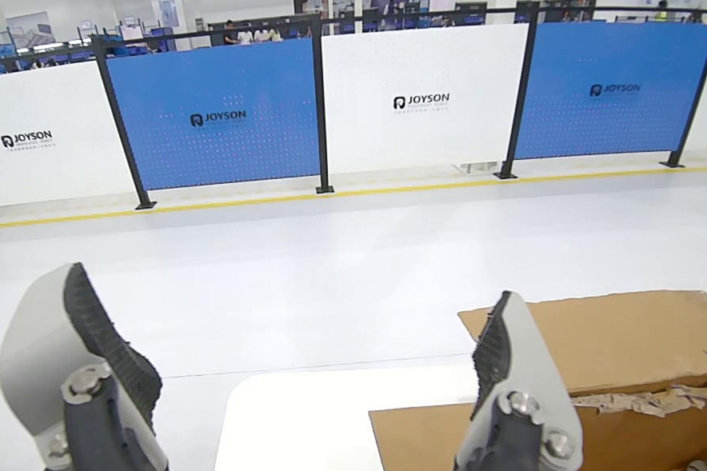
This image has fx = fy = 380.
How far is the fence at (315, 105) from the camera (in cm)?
253.8
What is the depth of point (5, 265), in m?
2.310
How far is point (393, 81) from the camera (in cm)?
261.0
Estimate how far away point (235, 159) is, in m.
2.867
